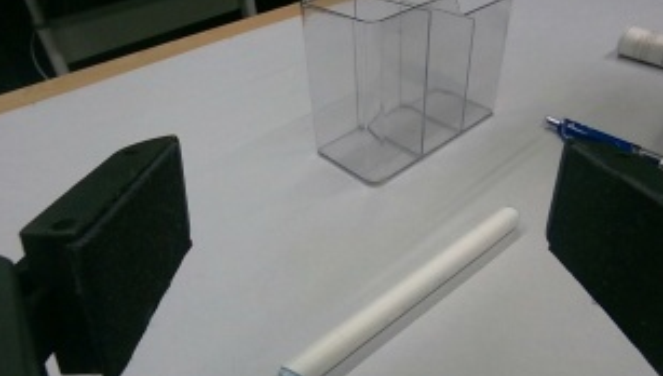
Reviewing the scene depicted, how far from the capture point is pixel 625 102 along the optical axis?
1.126ft

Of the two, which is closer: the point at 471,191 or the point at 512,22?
the point at 471,191

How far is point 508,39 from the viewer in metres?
0.45

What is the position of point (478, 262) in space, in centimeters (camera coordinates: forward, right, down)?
(23.6, 7.4, 3.8)

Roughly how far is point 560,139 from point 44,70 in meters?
1.79

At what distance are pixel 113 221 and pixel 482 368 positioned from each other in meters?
0.17

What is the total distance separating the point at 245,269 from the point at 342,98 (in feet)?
0.36

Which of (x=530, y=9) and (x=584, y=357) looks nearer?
(x=584, y=357)

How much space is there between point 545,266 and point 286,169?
0.17 metres

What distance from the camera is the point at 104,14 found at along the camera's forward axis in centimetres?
166.1

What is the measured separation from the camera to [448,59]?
0.28 m

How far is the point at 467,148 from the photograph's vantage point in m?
0.31

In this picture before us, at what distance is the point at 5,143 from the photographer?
14.36 inches

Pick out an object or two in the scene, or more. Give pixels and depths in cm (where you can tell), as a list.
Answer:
- clear divided holder (411, 63)
- white tube (407, 299): 21.2 cm

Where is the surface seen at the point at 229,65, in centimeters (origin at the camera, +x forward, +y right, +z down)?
(45.0, -9.7, -11.7)

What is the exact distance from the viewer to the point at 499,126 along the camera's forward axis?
1.091ft

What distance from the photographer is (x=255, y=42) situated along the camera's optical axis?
49.6cm

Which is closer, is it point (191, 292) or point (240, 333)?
point (240, 333)
